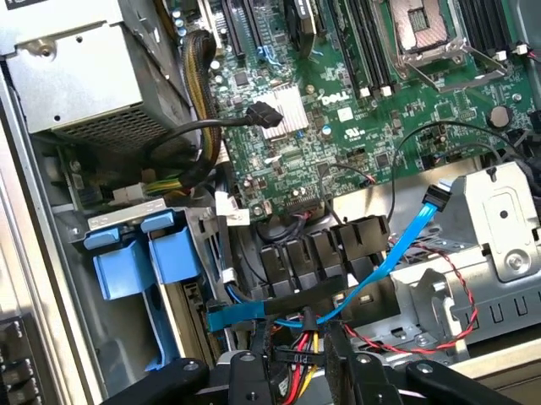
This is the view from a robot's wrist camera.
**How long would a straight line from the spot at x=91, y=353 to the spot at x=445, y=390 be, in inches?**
~6.7 inches

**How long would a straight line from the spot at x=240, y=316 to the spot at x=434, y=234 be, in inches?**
~8.6 inches

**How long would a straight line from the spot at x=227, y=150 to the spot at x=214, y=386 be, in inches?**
~9.9 inches

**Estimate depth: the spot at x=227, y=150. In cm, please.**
~32.5 centimeters

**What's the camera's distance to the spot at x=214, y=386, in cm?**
~10.1 centimeters

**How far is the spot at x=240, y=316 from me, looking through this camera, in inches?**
~7.7 inches

